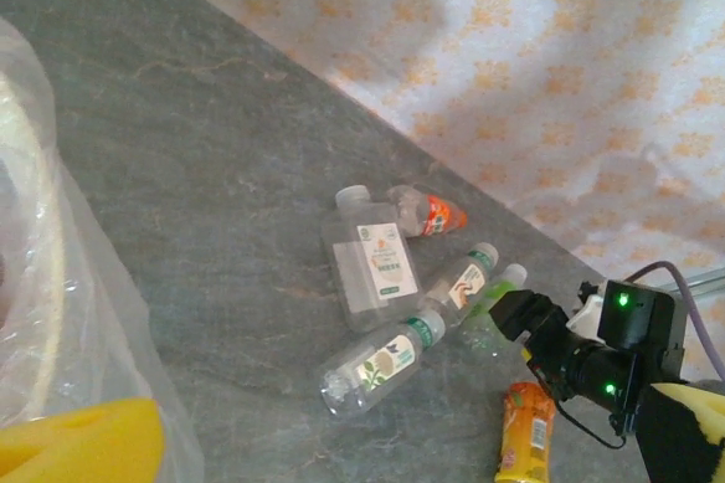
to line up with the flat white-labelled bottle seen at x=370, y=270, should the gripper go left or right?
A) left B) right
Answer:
A)
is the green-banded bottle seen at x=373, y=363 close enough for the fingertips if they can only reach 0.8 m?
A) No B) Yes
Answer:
B)
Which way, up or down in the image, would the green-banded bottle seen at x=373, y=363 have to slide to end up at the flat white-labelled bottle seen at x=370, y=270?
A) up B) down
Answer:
A)
